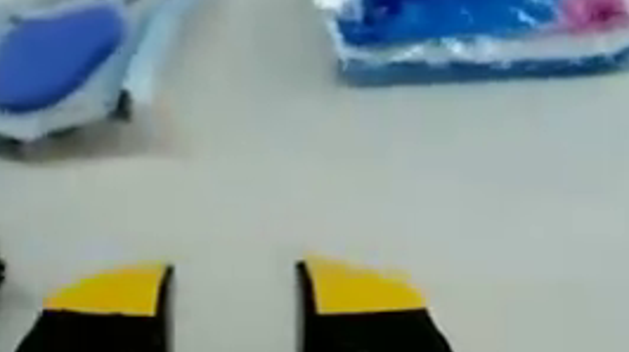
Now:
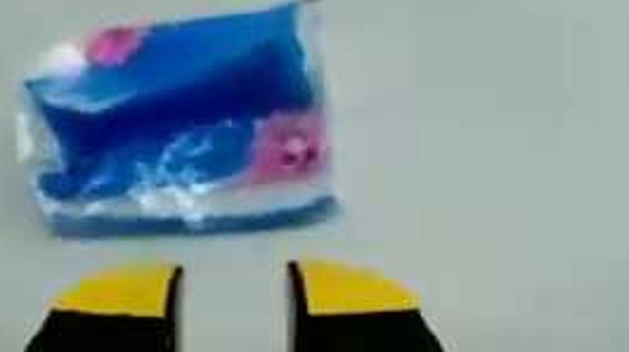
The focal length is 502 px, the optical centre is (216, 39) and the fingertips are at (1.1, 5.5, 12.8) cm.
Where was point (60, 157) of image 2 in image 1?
[357, 3]
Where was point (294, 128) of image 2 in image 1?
out of view
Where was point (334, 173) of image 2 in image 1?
out of view
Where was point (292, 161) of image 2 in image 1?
[598, 15]
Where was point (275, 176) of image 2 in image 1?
[582, 27]
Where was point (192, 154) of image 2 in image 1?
[500, 4]
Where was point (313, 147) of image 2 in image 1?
[618, 4]
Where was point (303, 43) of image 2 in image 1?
out of view
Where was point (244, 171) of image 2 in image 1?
[552, 21]
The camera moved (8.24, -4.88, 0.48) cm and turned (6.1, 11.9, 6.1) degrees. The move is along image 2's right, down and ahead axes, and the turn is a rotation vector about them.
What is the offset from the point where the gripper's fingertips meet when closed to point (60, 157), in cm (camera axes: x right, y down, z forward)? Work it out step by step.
Same point in image 1: (357, 3)
Lens distortion: small
Without the rotation = (357, 3) rotated by (-6.1, -11.9, -6.1) degrees = (247, 48)
Shift in x = 247 − 60 = 187 px
Pixels from centre = 247 − 216 = 31 px
Depth = (focal length × move right − pixels from centre × move ahead) / shift = (502 × 8.24 − 31 × 0.48) / 187 = (4136.48 − 14.88) / 187 = 4121.6 / 187 = 22.0 cm
Right of the camera ≈ -7.3 cm
Down from the camera ≈ 5.5 cm
From the fingertips = (right, down, depth) − fingertips = (-7.3, 5.5, 22.0) − (1.1, 5.5, 12.8) = (-8.4, 0.0, 9.2) cm
Would the fingertips close on that exact spot? no
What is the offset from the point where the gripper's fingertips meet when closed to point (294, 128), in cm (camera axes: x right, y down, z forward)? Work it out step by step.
Same point in image 1: out of view, so can't triangulate
Estimated depth ≈ 18.2 cm
Right of the camera = (x − centre x) × depth / focal length = (294 − 216) × 18.2 / 502 = 2.8 cm
Down from the camera = (y − centre y) × depth / focal length = (128 − 39) × 18.2 / 502 = 3.2 cm
From the fingertips = (right, down, depth) − fingertips = (2.8, 3.2, 18.2) − (1.1, 5.5, 12.8) = (1.7, -2.3, 5.4) cm
Would the fingertips close on that exact spot? no
